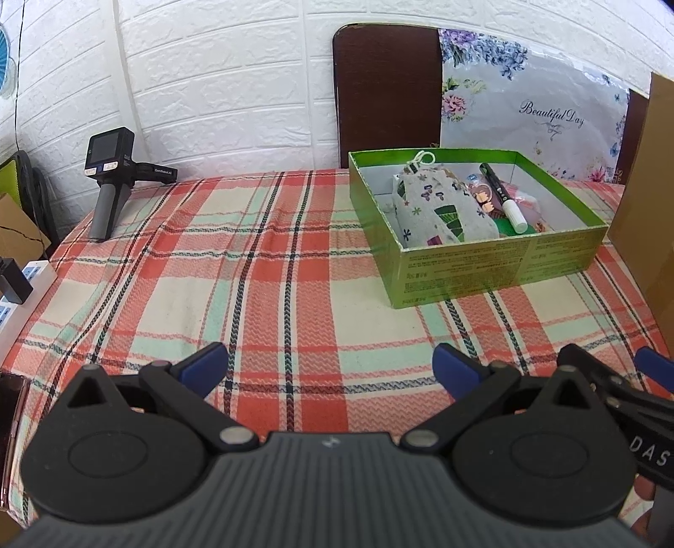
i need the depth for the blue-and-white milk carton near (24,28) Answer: not in frame
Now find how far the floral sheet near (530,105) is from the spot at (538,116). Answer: 0.028 m
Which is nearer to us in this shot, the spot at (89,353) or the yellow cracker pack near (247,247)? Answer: can't see any yellow cracker pack
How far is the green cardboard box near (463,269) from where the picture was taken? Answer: 0.252 m
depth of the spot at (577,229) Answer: 0.240 m
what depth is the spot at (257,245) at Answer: 0.354 m
